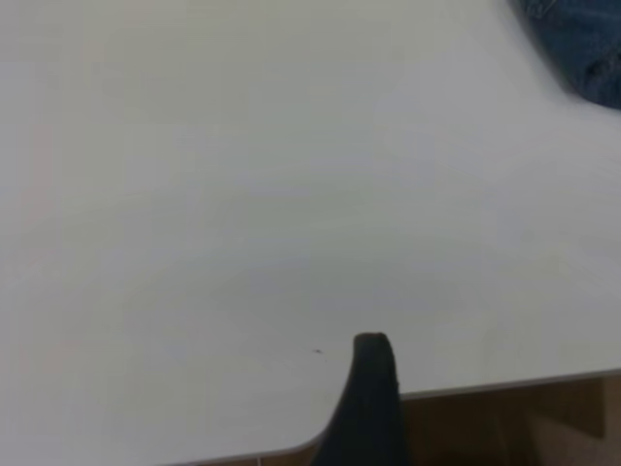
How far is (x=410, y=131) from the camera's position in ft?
1.636

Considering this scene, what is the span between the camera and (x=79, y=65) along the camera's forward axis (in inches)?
21.01

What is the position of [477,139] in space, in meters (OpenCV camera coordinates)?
(0.133, -0.083, 0.493)

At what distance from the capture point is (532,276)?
423mm

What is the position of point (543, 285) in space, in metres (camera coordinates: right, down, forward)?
(0.159, 0.032, 0.419)

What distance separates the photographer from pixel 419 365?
390 millimetres

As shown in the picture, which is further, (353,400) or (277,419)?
(277,419)

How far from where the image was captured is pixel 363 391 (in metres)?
0.100

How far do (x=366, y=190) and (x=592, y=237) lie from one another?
16.9 centimetres

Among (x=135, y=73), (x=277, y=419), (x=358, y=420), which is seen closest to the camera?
(x=358, y=420)

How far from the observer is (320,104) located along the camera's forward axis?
513mm

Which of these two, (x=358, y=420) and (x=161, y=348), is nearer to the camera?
(x=358, y=420)

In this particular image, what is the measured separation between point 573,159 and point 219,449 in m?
0.347

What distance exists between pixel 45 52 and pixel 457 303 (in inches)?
16.73

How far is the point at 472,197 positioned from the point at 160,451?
0.939 ft

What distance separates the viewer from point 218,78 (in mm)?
525

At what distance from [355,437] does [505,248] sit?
37.4 cm

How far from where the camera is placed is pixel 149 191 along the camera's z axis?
0.467 meters

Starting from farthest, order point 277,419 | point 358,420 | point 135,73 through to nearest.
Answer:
point 135,73
point 277,419
point 358,420

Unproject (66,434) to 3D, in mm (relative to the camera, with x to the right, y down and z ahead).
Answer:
(-155, 121, 372)

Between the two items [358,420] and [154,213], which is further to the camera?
[154,213]

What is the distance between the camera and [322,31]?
56.1 cm

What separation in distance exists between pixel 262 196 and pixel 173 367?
147mm
